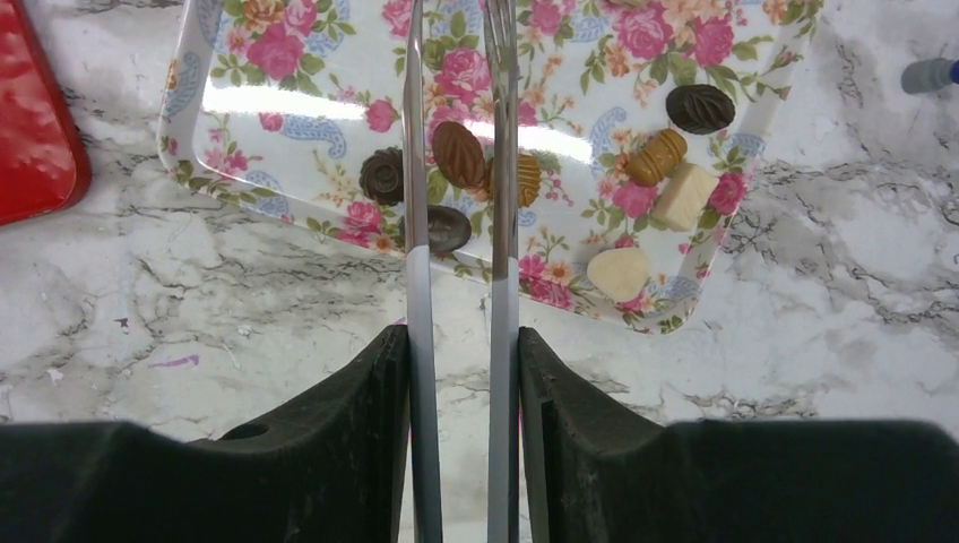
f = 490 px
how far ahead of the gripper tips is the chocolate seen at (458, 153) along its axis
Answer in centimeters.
12.2 centimeters
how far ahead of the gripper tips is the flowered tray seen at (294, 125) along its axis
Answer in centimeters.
13.4 centimeters
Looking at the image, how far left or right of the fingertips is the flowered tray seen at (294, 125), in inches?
Left by 3.5 inches
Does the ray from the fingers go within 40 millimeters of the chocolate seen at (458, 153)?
Yes
